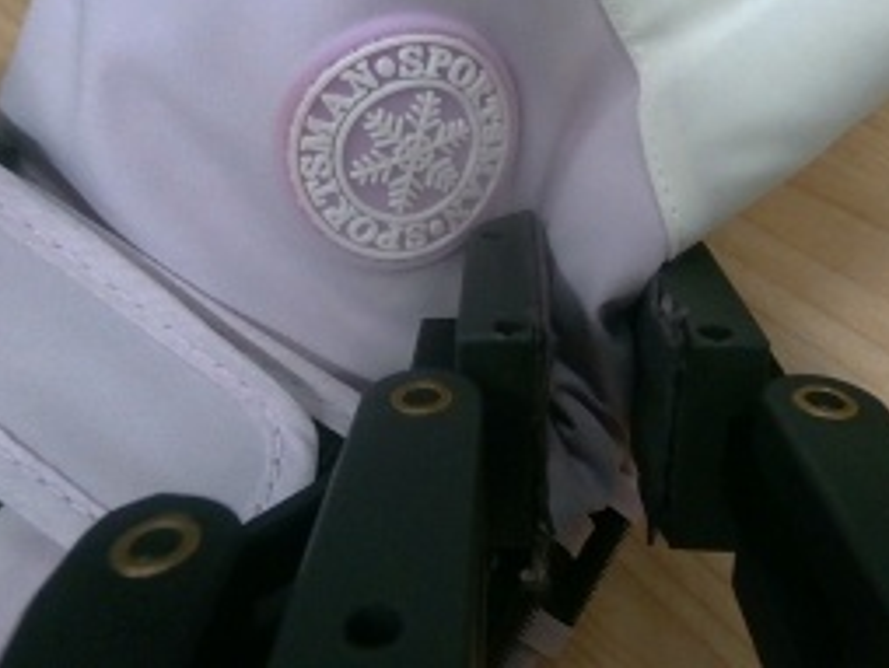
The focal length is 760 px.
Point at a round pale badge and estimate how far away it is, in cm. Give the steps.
Position in the image: (404, 113)
Edges: (346, 247), (456, 28)
Size in the image = √((456 - 346)² + (247 - 28)²) = 245 px
Real size ≈ 2.8 cm
Distance = focal length × real size / size in the image = 760 × 2.8 / 245 = 8.7 cm
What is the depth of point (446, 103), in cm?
8.4
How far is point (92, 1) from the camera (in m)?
0.08
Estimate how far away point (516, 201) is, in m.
0.09
